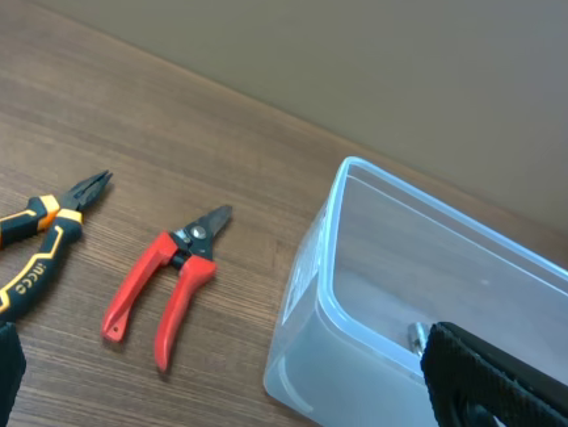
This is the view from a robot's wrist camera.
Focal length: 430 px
Check the distance from my fingertips to the pliers seen at column 51, row 214.
1: 0.9 in
2: 4.1 in
3: 9.0 in
4: 1.9 in
3: 9.0 in
Check the distance from my fingertips to the container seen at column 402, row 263.
1: 6.2 in
2: 12.5 in
2: 12.5 in
